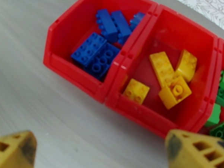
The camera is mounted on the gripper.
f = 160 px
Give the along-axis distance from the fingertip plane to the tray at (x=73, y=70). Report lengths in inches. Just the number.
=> 5.4
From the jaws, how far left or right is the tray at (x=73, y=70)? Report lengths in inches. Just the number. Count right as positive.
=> -1.7
